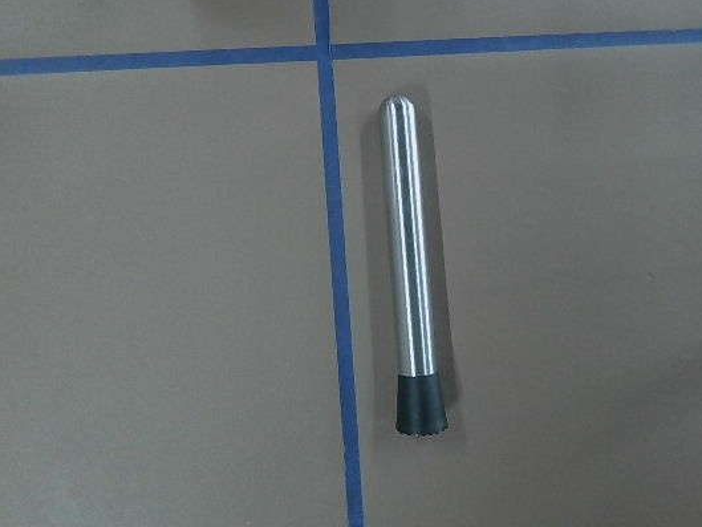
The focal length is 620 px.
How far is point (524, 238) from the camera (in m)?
0.405
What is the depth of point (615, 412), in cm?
40.9
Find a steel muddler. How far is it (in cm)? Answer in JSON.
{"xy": [410, 267], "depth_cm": 38.3}
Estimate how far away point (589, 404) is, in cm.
40.7
